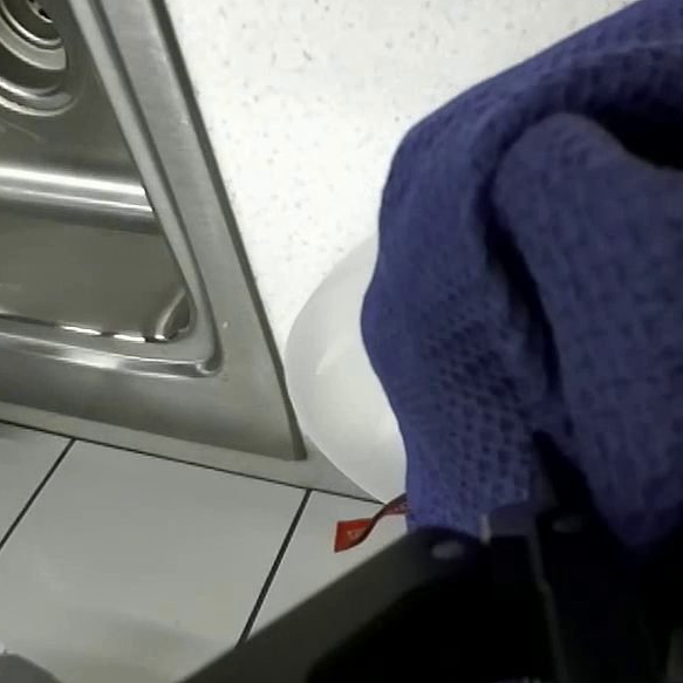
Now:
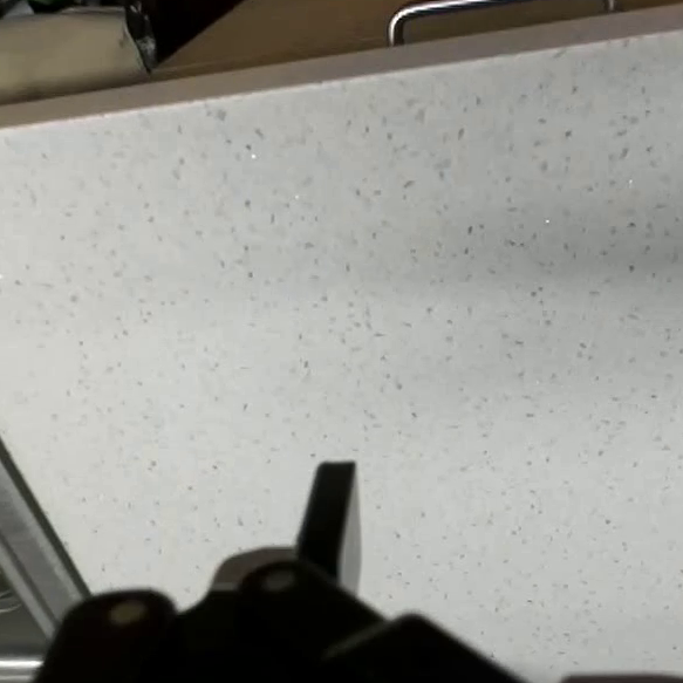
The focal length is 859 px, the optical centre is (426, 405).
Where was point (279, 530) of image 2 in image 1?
out of view
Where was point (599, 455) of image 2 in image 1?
out of view
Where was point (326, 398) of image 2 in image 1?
out of view
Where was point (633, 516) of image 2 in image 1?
out of view
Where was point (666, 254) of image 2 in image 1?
out of view
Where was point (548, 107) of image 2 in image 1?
out of view
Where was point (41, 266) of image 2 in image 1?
out of view
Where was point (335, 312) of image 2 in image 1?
out of view
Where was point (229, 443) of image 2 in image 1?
out of view
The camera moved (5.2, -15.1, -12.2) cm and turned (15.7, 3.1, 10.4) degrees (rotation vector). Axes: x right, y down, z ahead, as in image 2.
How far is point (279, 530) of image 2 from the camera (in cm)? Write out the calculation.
Match in image 1: out of view, so can't triangulate
Estimated depth ≈ 42.2 cm
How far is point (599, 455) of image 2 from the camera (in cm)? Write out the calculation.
Match in image 1: out of view, so can't triangulate
Estimated depth ≈ 36.9 cm
